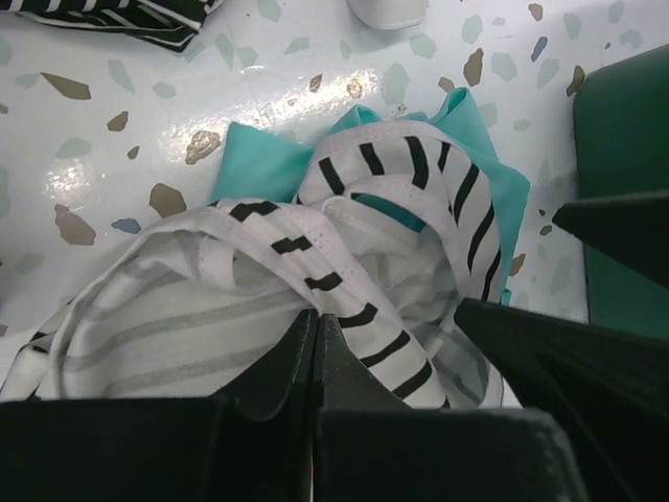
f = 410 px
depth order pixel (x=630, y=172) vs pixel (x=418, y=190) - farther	pixel (x=630, y=172)
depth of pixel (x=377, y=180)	14.9 cm
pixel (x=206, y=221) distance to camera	13.2 cm
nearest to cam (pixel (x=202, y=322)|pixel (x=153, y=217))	pixel (x=202, y=322)
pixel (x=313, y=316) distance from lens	13.5 cm
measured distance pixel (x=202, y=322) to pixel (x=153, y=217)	6.7 cm
